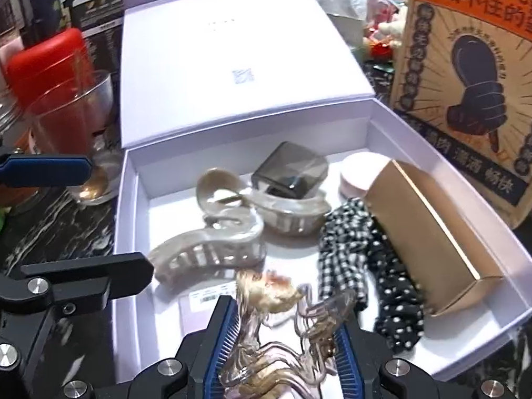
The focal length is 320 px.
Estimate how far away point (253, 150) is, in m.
0.27
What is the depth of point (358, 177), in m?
0.25
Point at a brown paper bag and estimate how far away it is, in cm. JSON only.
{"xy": [510, 10], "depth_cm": 14.3}
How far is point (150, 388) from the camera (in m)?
0.07
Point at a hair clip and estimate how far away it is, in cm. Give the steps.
Pixel: (291, 217)
Endpoints: (196, 189), (324, 217)
Span in the image = sqrt((324 - 196)^2 + (217 - 189)^2) = 131 px
Physical span: about 8.8 cm
Distance = focal length * physical span / span in the image = 320 * 8.8 / 131 = 21.5 cm
